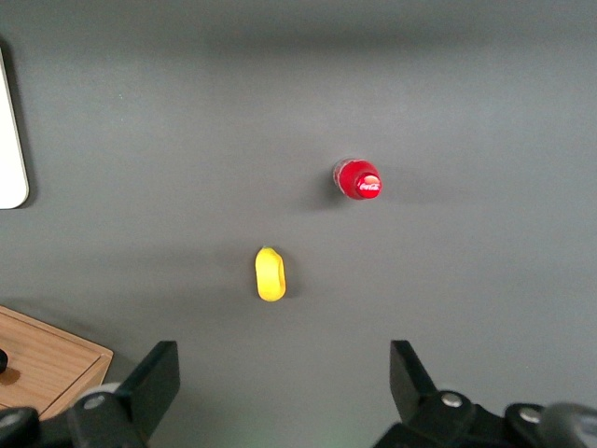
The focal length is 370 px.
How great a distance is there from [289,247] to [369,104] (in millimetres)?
255

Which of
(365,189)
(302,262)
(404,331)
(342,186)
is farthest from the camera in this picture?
(404,331)

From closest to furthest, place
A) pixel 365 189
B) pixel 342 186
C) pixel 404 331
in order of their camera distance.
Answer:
pixel 365 189, pixel 342 186, pixel 404 331

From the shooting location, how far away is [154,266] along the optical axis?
23.65 inches

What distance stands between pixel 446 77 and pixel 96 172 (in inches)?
21.49

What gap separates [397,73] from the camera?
0.551m

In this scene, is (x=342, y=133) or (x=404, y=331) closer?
(x=342, y=133)

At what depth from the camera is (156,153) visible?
562mm

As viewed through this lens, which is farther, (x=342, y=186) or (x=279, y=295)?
(x=279, y=295)

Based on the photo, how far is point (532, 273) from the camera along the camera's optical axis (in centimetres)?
63.0

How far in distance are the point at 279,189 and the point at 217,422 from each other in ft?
1.427

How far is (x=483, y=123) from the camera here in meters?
0.570

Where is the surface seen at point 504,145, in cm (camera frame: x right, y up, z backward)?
(31.0, 11.8, -57.8)

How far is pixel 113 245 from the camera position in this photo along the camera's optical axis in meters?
0.592

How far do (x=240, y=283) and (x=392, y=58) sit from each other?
42.0 centimetres

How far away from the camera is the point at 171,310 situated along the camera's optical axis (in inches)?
24.40

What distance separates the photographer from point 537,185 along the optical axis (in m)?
0.595

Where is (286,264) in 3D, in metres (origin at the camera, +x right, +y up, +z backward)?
(-0.029, -0.071, -0.607)

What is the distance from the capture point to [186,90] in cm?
54.4

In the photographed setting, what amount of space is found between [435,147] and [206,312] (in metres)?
0.456

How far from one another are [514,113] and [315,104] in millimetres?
304

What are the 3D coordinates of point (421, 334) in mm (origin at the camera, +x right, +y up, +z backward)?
(205, -198, -650)

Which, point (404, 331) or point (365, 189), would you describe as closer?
point (365, 189)
